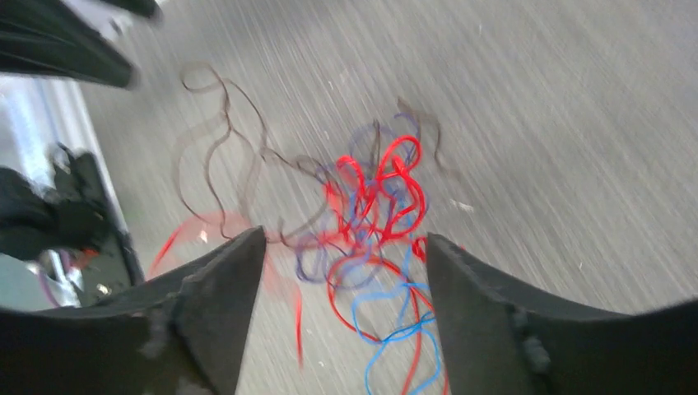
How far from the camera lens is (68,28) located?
0.18 m

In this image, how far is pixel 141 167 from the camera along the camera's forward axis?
1.488 ft

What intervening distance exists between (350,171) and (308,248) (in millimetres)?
94

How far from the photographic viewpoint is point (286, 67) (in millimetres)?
408

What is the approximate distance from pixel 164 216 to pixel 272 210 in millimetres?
149

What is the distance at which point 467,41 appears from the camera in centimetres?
35.5

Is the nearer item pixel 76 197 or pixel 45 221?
pixel 45 221

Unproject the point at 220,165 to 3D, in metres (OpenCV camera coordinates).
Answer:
(-0.155, -0.039, 0.421)

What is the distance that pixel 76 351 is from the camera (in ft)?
0.17

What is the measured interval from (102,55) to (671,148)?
16.72 inches

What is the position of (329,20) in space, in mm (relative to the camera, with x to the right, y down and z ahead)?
(-24, -200, 399)

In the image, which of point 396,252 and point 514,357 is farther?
point 396,252

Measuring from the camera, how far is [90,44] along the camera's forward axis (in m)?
0.19

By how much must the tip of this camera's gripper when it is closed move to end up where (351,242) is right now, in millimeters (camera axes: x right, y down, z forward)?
(3, 28, 220)

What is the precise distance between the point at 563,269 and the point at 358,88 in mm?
265

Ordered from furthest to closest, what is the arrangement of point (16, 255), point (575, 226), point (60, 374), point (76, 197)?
point (76, 197) → point (16, 255) → point (575, 226) → point (60, 374)

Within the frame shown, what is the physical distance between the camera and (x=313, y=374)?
1.206 ft

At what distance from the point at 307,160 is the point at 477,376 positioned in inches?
12.72

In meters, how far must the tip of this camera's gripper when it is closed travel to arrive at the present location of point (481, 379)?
0.08

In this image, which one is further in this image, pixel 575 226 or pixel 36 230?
pixel 36 230

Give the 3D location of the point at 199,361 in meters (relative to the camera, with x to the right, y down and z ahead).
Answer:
(-0.038, 0.040, 0.088)

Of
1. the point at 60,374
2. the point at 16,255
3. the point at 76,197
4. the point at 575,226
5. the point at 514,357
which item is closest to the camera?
the point at 60,374

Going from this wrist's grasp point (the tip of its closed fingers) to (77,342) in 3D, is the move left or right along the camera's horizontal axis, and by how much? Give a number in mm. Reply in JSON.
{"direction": "left", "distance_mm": 35}

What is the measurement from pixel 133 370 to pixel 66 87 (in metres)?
0.60

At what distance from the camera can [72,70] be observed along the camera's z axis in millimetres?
197

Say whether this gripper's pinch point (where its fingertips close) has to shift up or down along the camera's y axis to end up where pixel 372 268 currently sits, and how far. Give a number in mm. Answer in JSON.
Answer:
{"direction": "down", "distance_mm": 54}

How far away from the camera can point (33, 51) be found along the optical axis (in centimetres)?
18.5
